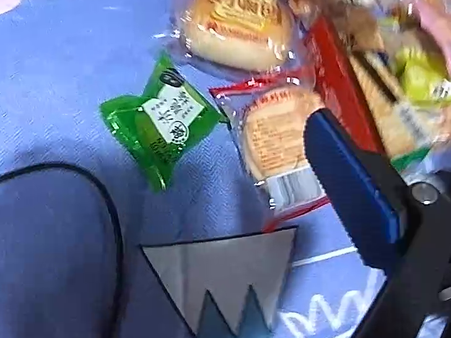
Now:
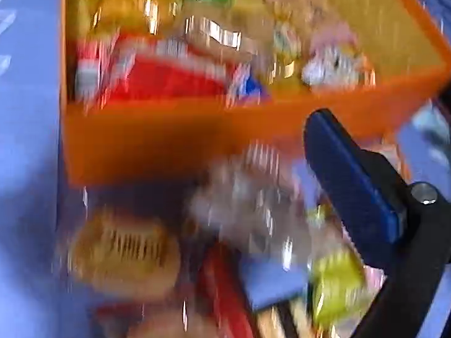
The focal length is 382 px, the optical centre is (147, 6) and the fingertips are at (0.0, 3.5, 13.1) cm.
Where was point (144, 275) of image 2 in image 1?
[263, 32]
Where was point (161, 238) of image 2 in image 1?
[275, 3]
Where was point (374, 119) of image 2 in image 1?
out of view
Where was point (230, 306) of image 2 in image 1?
[335, 78]
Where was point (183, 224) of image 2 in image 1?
out of view
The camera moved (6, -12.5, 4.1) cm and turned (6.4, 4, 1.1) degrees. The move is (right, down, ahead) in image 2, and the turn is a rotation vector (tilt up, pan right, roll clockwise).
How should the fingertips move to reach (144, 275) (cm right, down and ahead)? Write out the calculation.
In image 1: (263, 32)
Lens distortion: too large to triangulate
Depth by eye ~ 19.3 cm
Right of the camera ~ -0.2 cm
Down from the camera ~ 16.6 cm
Offset = (right, down, depth) - fingertips = (-0.2, 16.6, 19.3) - (0.0, 3.5, 13.1) = (-0.2, 13.1, 6.2) cm
If I closed now, would that point be between the fingertips? no
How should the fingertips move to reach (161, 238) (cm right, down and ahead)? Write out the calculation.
In image 1: (275, 3)
Lens distortion: too large to triangulate
Depth by eye ~ 21.3 cm
Right of the camera ~ 0.9 cm
Down from the camera ~ 15.0 cm
Offset = (right, down, depth) - fingertips = (0.9, 15.0, 21.3) - (0.0, 3.5, 13.1) = (0.9, 11.5, 8.2) cm
If I closed now, would that point be between the fingertips? no
